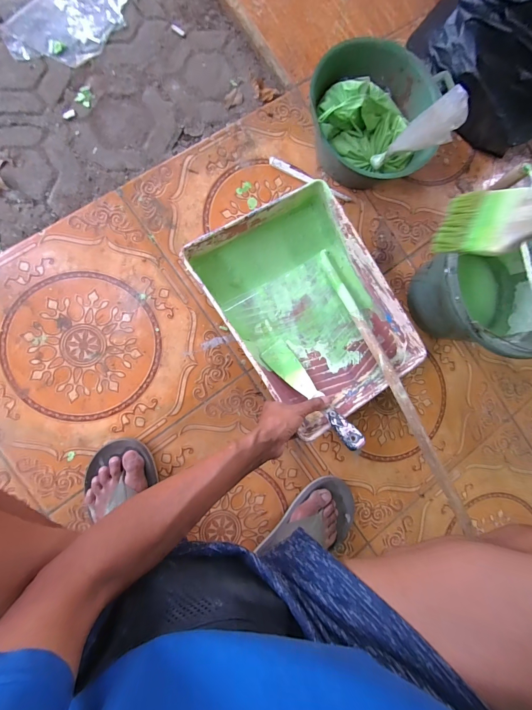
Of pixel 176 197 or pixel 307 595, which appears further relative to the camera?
pixel 176 197

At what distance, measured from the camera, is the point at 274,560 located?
15.24 inches

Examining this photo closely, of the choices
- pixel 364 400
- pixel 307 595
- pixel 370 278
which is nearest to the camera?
pixel 307 595

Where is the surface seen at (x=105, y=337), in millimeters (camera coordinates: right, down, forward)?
(-278, -30, 508)

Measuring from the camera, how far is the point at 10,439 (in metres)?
0.48

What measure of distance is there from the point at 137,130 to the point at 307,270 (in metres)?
0.42

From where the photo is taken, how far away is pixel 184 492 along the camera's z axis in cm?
30.0

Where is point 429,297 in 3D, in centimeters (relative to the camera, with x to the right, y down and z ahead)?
(28.9, -10.1, 51.8)

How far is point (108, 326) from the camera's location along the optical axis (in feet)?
1.67

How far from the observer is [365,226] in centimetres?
59.3

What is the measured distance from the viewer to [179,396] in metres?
0.52

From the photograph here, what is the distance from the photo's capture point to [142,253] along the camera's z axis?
0.53m

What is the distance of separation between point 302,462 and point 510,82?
795 millimetres

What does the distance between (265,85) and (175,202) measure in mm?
316

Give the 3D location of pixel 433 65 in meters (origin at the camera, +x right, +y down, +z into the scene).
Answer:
(0.328, -0.564, 0.572)

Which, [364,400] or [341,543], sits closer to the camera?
[364,400]

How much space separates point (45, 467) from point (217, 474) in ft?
1.16

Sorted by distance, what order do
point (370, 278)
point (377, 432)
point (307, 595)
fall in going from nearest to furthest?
point (307, 595), point (370, 278), point (377, 432)

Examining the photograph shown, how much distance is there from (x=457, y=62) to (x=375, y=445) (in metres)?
0.74

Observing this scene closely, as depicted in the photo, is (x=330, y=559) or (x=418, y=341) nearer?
(x=330, y=559)

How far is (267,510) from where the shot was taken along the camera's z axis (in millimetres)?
538

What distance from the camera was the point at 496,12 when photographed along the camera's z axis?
1.659 ft

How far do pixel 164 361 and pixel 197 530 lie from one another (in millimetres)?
305
